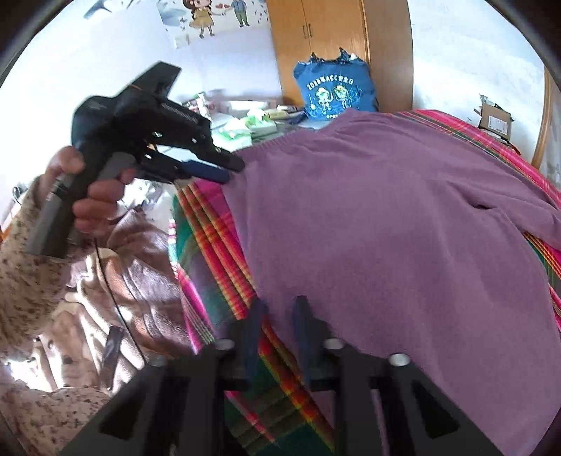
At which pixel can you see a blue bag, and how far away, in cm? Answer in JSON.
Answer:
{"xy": [333, 91], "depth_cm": 59.4}

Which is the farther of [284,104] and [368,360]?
[284,104]

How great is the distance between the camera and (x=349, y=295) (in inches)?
4.83

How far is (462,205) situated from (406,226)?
8.0cm

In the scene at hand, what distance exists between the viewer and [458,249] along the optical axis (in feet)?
0.409

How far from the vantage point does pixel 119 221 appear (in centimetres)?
70.3

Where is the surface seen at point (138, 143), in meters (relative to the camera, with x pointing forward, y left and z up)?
(0.145, 0.123, 0.091)

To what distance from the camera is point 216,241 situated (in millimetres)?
185

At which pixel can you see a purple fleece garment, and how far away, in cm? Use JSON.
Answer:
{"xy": [385, 218], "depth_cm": 15.4}

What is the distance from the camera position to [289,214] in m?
0.175

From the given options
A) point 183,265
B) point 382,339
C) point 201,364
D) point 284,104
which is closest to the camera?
point 201,364

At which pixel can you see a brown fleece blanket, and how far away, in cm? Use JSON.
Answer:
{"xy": [140, 266], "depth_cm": 52.8}

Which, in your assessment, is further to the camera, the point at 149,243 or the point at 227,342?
the point at 149,243

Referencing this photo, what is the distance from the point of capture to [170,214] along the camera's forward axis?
75.0cm

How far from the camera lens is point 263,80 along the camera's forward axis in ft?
4.099

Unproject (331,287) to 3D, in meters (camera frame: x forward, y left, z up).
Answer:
(0.128, -0.032, -0.025)

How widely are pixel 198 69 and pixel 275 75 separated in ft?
1.914

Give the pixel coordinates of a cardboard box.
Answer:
(494, 119)

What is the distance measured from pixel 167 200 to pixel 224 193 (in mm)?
731

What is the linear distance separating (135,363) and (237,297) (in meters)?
0.395

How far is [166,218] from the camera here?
2.425 feet
